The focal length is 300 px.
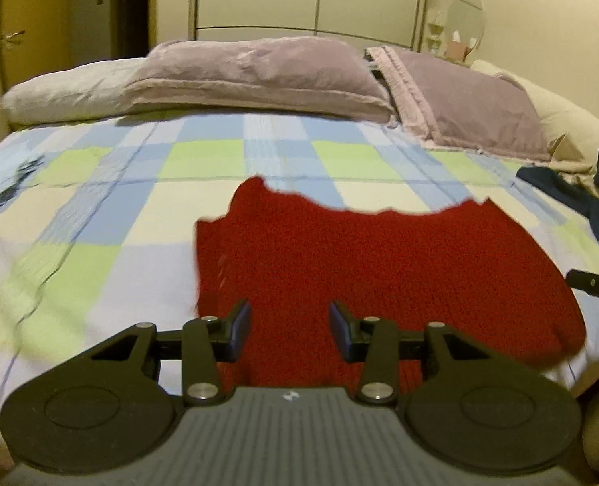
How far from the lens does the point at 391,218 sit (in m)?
0.339

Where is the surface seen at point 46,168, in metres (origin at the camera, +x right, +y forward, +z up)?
(-0.513, 0.430, 0.147)

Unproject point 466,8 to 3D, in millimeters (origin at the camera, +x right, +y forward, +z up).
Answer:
(1130, 1283, 1538)

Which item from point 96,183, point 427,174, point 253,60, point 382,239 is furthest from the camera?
point 253,60

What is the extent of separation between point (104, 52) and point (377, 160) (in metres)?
3.257

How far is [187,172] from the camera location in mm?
451

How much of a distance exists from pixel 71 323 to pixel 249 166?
0.371m

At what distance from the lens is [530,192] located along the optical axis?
557 millimetres

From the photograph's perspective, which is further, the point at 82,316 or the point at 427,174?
the point at 427,174

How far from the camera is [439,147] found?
2.206 ft

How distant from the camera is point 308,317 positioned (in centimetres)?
21.7

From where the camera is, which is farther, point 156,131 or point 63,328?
point 156,131

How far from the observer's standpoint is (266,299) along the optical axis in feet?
0.734

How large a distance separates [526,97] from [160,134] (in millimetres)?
1336

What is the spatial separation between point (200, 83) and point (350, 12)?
6.044ft

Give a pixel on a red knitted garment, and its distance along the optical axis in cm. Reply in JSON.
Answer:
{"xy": [376, 266], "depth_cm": 26.5}

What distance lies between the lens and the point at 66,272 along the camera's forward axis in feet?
0.812

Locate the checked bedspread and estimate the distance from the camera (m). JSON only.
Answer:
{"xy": [117, 218], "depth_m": 0.336}

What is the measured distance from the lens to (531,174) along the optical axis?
2.042 ft
